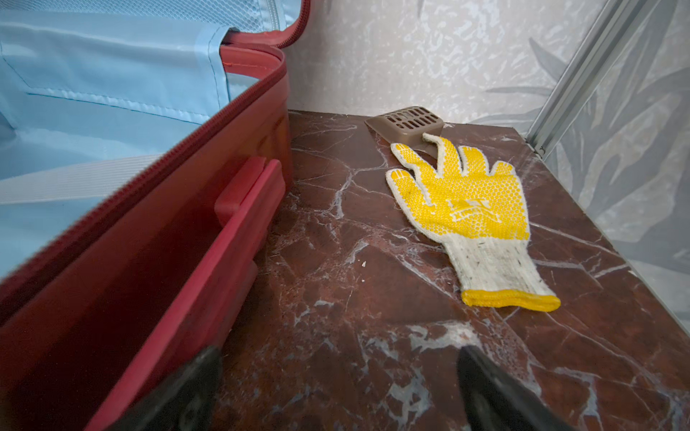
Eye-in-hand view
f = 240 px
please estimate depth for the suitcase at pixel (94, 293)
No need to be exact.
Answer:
8 cm
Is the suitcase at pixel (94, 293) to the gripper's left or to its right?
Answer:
left
